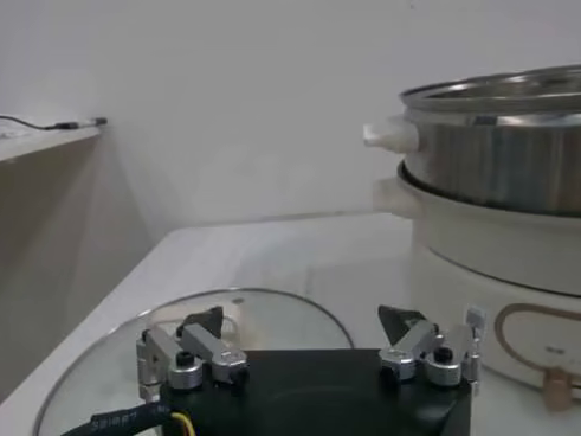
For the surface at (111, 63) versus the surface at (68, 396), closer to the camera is the surface at (68, 396).
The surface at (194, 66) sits 66.2 cm from the camera.
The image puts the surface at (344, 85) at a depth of 65.0 cm.
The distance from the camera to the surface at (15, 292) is 83.3 cm.
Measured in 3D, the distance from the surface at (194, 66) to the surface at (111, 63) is 15.0 cm.
